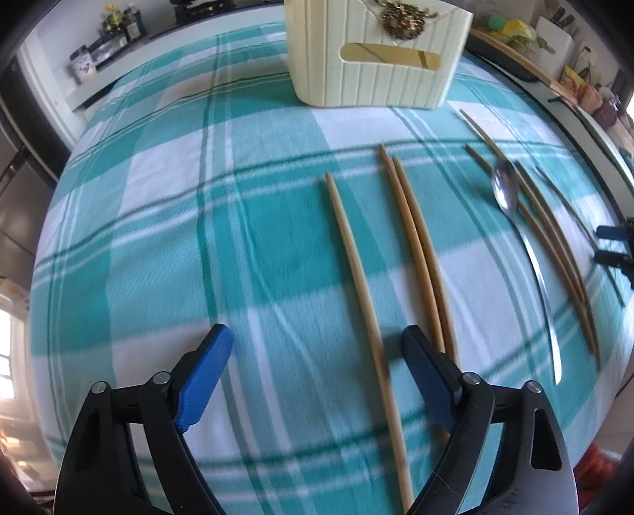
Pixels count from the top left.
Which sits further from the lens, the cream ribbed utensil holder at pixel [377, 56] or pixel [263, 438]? cream ribbed utensil holder at pixel [377, 56]
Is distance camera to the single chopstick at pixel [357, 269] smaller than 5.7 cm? no
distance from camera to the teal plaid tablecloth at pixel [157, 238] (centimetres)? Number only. 14.0
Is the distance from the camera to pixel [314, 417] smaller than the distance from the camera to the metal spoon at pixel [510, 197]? yes
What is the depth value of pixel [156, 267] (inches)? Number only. 5.2
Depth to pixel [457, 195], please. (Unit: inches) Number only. 6.1
